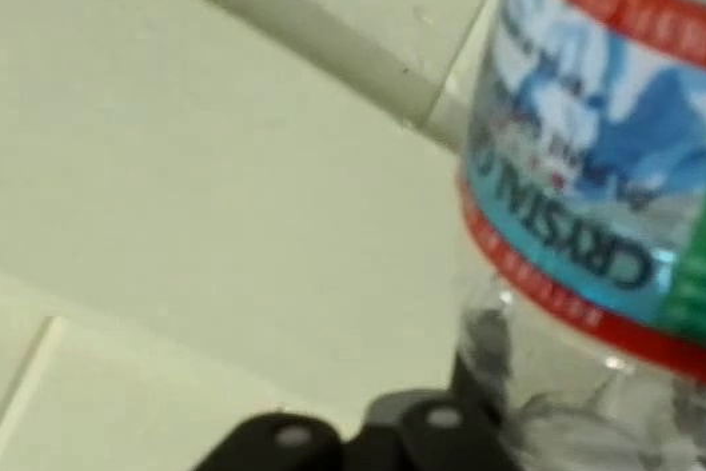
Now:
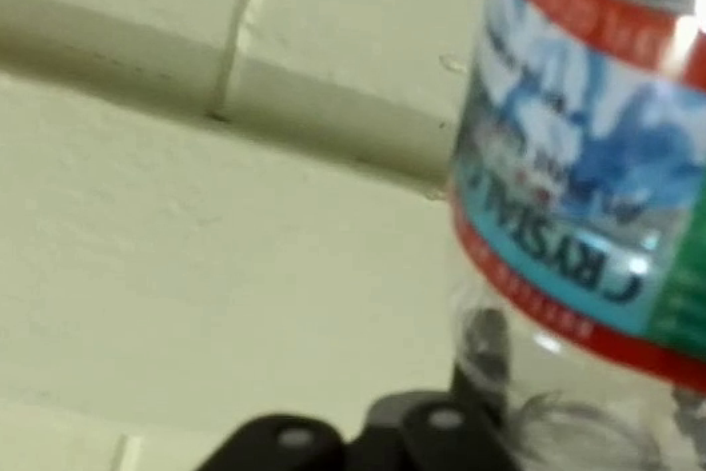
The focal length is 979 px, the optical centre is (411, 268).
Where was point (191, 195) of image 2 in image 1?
[188, 69]
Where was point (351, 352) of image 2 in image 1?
[302, 264]
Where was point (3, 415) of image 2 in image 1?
out of view
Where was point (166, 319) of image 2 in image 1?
[135, 192]
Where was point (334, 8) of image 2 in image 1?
out of view
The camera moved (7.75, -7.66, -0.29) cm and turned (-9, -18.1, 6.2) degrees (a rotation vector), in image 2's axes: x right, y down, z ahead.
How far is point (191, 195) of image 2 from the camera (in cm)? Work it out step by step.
Match in image 1: (188, 69)
Lens distortion: small
With the camera's turn undone = (188, 69) rotated by (9, 18.1, -6.2) degrees = (469, -82)
Parallax in x = 469 - 191 = 278 px
Pixels from centre = 469 - 411 = 58 px
Depth = (focal length × move right - pixels from centre × move ahead) / parallax = (979 × 7.75 - 58 × (-0.29)) / 278 = (7587.25 - (-16.82)) / 278 = 7604.07 / 278 = 27.4 cm
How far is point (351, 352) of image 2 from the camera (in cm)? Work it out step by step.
Match in image 1: (302, 264)
Lens distortion: small
With the camera's turn undone = (302, 264) rotated by (9, 18.1, -6.2) degrees = (607, 102)
Parallax in x = 607 - 351 = 256 px
Pixels from centre = 607 - 411 = 196 px
Depth = (focal length × move right - pixels from centre × move ahead) / parallax = (979 × 7.75 - 196 × (-0.29)) / 256 = (7587.25 - (-56.84)) / 256 = 7644.09 / 256 = 29.9 cm
